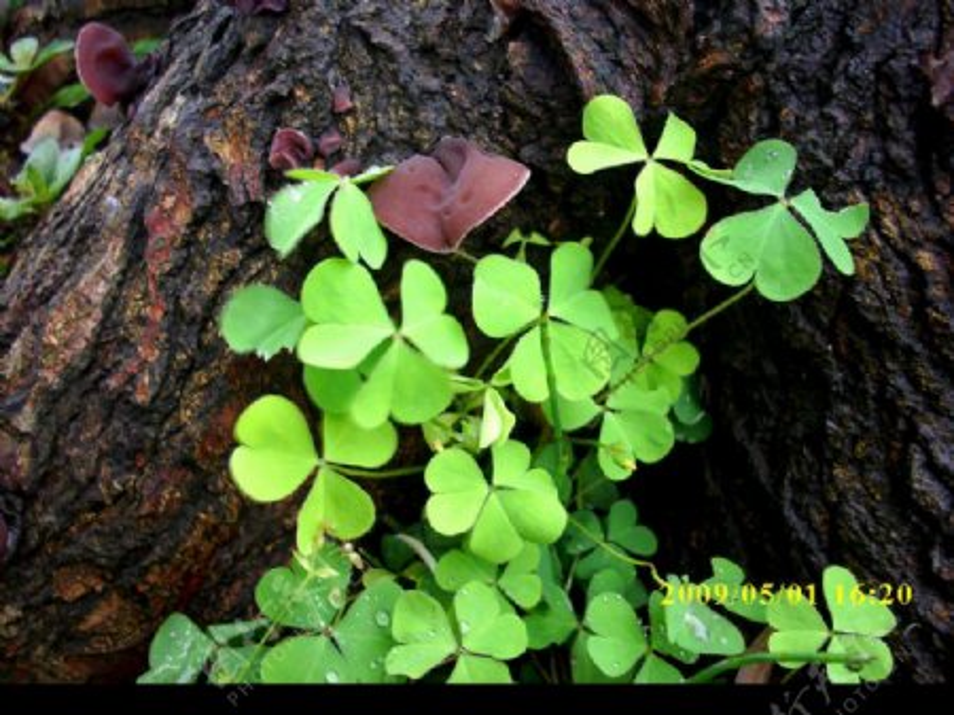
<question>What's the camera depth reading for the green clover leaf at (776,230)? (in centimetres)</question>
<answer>about 27.1cm</answer>
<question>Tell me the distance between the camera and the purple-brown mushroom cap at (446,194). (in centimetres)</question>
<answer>about 26.8cm</answer>
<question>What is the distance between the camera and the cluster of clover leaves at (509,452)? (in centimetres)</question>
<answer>about 27.5cm</answer>
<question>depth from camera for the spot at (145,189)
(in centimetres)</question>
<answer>about 28.3cm</answer>
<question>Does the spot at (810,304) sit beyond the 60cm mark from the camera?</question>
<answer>no</answer>
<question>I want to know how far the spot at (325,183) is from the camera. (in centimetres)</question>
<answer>about 26.2cm</answer>
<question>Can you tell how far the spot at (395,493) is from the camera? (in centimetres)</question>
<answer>about 31.7cm</answer>
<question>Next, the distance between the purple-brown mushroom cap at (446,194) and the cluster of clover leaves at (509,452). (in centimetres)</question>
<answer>about 5.0cm</answer>
